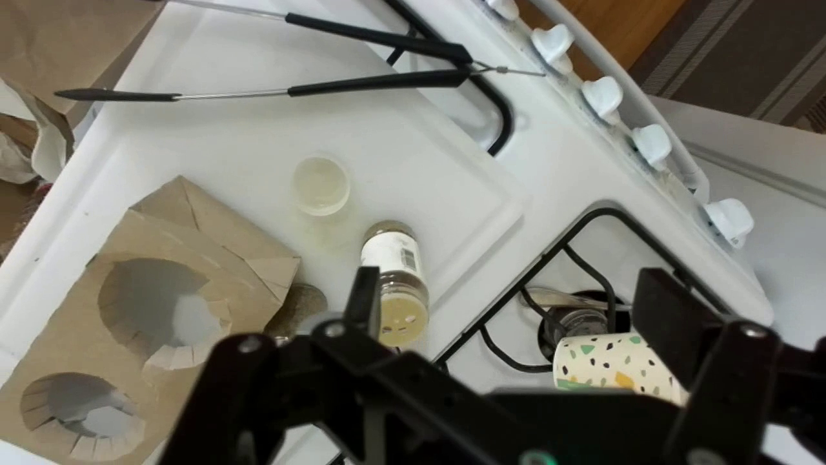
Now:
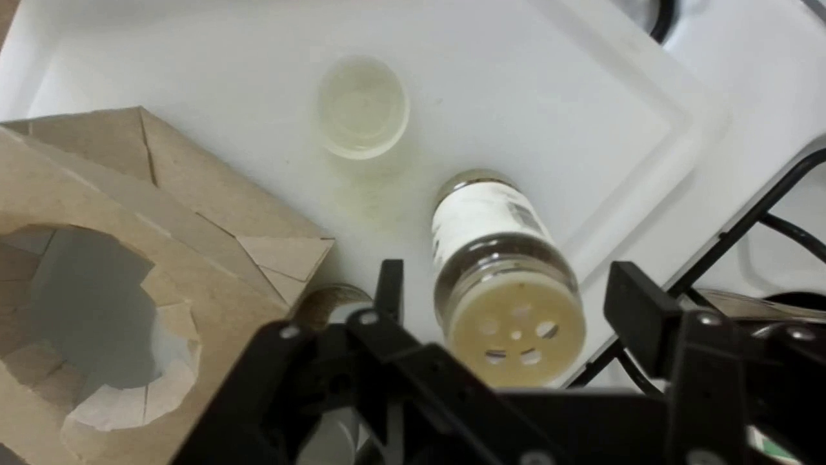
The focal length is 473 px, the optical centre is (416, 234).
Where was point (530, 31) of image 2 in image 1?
[421, 145]
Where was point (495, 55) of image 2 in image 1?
[401, 157]
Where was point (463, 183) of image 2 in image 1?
[381, 231]
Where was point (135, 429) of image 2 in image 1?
[187, 369]
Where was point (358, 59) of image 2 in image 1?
[320, 154]
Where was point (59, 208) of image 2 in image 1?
[159, 251]
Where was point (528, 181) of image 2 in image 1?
[420, 227]
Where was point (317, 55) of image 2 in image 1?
[295, 150]
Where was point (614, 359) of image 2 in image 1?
[478, 331]
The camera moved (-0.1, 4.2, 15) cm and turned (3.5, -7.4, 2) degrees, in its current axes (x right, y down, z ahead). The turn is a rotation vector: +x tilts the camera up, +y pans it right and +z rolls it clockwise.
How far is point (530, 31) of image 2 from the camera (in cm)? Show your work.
Match in image 1: (421, 145)
Lens distortion: small
With the camera's turn undone = (421, 145) rotated by (-3.5, 7.4, -2) degrees = (480, 173)
Shift in y = 173 - 31 = 142 px
Pixels from centre = 173 - 234 = -61 px
Depth = (focal length * move down - pixels from centre * move ahead) / shift = (473 * 4.2 - (-61) * 15) / 142 = (1986.6 - (-915)) / 142 = 2901.6 / 142 = 20.4 cm
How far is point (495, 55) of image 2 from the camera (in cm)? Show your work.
Match in image 1: (401, 157)
Lens distortion: small
With the camera's turn undone = (401, 157) rotated by (-3.5, 7.4, -2) degrees = (460, 186)
Shift in y = 186 - 55 = 131 px
Pixels from centre = 186 - 234 = -48 px
Depth = (focal length * move down - pixels from centre * move ahead) / shift = (473 * 4.2 - (-48) * 15) / 131 = (1986.6 - (-720)) / 131 = 2706.6 / 131 = 20.7 cm
